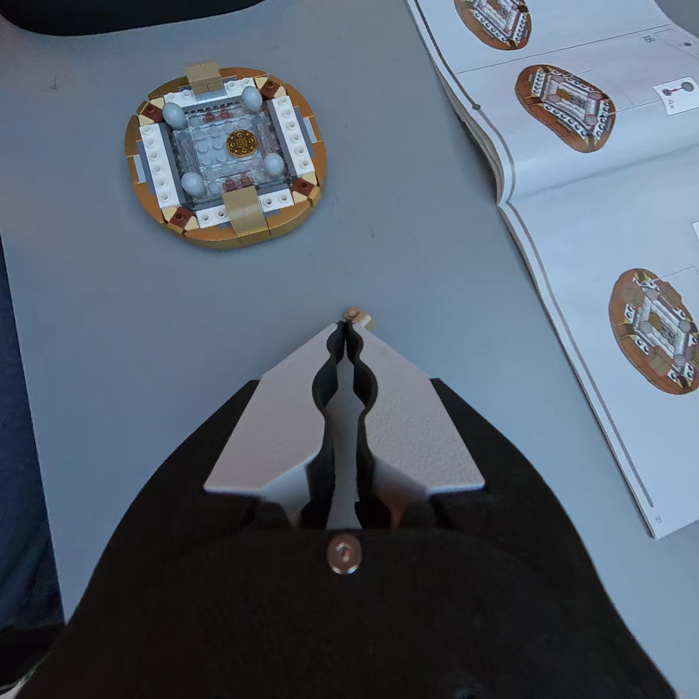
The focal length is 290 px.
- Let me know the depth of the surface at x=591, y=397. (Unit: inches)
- 6.3 inches
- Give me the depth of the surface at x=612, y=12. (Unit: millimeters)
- 206 millimeters
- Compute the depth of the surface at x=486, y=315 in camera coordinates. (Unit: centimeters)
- 16.6 centimeters
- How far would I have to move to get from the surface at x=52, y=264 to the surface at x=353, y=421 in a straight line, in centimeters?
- 18.0 centimeters
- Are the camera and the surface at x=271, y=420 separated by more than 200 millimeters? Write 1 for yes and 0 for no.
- 0
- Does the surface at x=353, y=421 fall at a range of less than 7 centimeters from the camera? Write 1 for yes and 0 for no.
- 0
